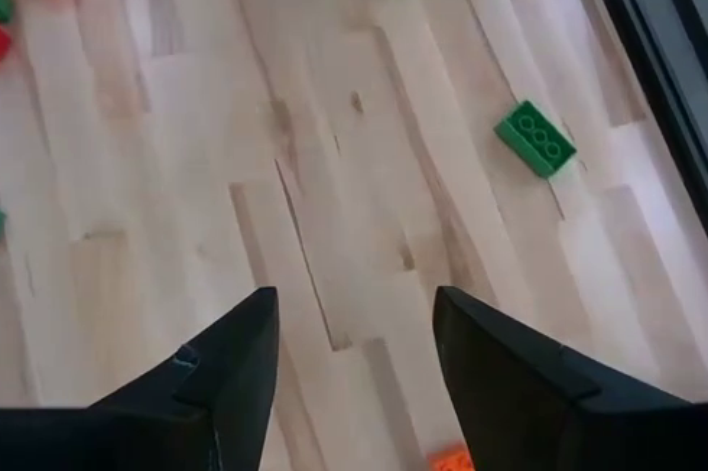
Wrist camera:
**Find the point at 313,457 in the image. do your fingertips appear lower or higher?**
Higher.

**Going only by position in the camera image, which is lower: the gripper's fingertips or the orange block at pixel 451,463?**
The orange block at pixel 451,463.

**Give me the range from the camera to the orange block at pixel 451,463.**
Approximately 35.2 cm.

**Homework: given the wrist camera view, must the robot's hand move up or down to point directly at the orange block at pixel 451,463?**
Down.

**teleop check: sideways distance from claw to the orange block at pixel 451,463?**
Right: 8.6 cm.

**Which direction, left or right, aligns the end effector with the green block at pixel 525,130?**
Right.

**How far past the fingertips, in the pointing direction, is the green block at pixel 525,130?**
Approximately 31.5 cm.

